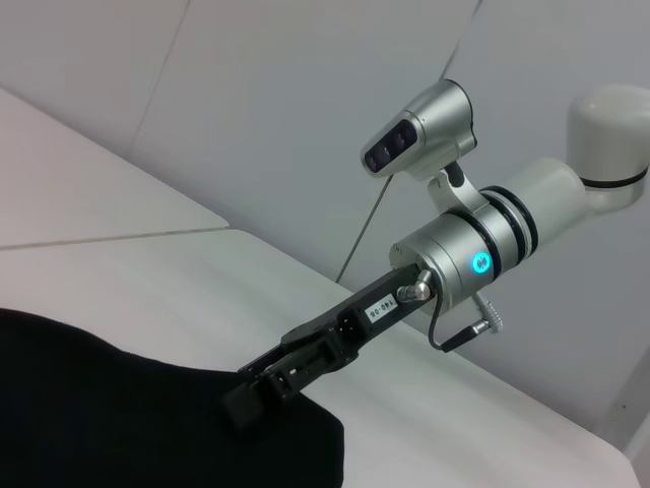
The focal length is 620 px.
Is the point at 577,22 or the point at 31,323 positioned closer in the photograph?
the point at 31,323

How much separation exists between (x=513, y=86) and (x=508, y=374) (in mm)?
377

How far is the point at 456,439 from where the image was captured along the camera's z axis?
56.1 centimetres

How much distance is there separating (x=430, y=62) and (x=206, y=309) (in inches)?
18.54

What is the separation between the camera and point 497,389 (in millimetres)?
756

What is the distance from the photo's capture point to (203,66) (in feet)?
3.024

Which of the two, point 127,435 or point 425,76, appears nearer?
point 127,435

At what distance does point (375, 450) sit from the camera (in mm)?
470

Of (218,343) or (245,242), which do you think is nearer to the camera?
(218,343)

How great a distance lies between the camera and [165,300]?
54.6 centimetres

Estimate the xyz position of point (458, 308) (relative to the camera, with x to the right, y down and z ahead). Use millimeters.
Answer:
(191, 83, 844)

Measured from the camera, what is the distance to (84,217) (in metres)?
0.644

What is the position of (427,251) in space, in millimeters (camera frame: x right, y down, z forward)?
(75, 3, 428)

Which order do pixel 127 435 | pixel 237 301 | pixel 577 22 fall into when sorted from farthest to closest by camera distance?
pixel 577 22 → pixel 237 301 → pixel 127 435

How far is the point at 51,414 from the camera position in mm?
333

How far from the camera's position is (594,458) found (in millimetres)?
691

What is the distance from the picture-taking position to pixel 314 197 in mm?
893

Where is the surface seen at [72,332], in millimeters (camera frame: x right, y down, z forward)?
(-162, 56, 411)

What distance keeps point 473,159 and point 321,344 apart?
50.2cm

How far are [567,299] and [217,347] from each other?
0.503 metres

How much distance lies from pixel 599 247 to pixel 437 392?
312mm

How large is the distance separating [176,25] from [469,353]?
636 millimetres

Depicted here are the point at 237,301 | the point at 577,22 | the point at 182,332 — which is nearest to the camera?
the point at 182,332
